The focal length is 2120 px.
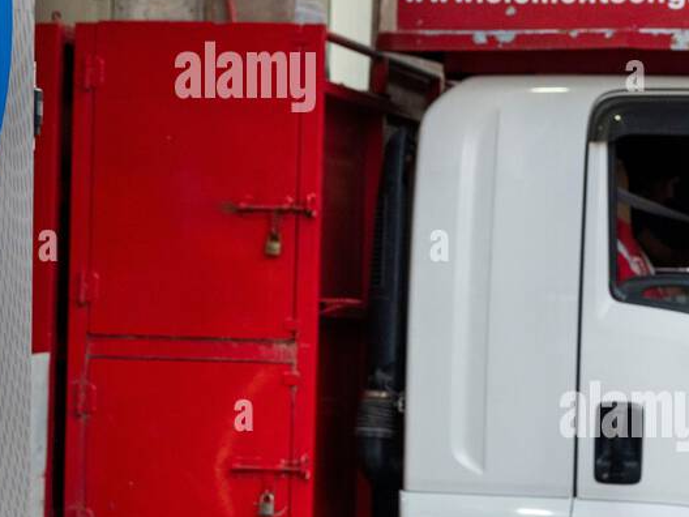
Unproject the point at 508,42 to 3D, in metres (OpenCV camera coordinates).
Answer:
(0.48, -0.63, 6.20)

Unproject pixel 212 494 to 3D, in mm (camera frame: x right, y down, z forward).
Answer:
(-389, 689, 6257)

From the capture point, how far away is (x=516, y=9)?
620 cm

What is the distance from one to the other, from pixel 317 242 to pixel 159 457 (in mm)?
790

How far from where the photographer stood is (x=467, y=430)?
6.13 m

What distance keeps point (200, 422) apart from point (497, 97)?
129 centimetres

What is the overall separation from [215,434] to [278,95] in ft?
3.31

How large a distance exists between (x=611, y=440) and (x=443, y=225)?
780 mm

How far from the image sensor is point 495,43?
6220 mm

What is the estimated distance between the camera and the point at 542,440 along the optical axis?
19.9ft

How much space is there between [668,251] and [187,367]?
1.44m

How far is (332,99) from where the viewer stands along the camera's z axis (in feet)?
21.0

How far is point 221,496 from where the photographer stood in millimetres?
6246

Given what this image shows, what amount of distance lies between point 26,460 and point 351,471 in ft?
9.07

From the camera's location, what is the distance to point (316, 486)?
6.35m

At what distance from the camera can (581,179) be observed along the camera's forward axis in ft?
20.1

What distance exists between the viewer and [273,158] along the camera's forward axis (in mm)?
6244

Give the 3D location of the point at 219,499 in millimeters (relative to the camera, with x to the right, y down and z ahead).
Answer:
(-365, 702, 6243)
